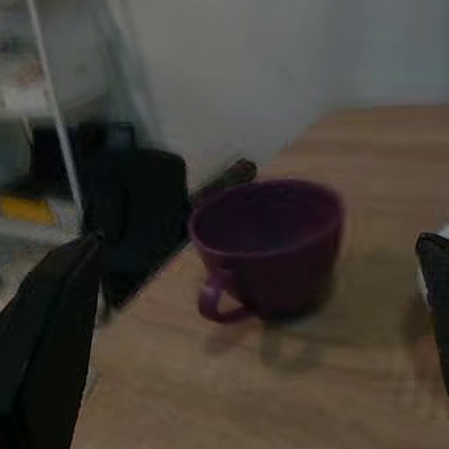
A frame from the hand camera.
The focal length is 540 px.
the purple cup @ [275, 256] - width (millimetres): 75
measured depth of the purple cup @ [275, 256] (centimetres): 28
